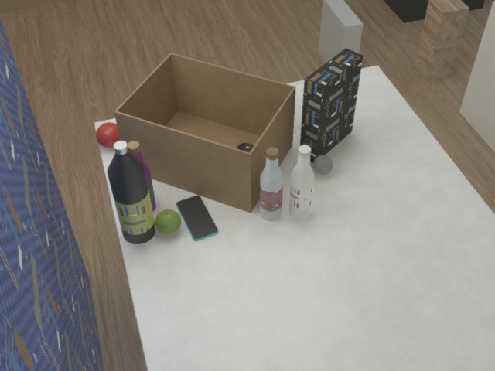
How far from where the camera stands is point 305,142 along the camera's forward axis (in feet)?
5.823

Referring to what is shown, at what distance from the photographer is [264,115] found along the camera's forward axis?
182.1 centimetres

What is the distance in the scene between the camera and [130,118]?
1.625 meters

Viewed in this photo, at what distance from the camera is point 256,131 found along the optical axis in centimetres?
188.2

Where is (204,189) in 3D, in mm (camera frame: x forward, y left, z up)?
(1694, 118, -12)

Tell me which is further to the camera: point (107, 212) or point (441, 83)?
point (441, 83)

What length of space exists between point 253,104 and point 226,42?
196.0 centimetres

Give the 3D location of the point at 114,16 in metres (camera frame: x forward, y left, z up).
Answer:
(3.884, 0.843, 1.068)

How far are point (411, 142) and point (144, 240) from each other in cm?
85.3

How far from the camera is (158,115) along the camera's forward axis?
1858mm

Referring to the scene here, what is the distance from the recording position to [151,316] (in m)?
1.455

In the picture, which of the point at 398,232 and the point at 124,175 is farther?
the point at 398,232

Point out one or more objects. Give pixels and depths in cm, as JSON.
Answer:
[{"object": "ball", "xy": [323, 165], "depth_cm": 173.2}]

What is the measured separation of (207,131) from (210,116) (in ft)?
0.180

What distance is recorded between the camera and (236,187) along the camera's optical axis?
1626 millimetres

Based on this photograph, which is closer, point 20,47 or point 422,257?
point 422,257

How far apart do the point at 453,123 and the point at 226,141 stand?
5.583 ft

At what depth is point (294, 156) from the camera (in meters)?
1.827
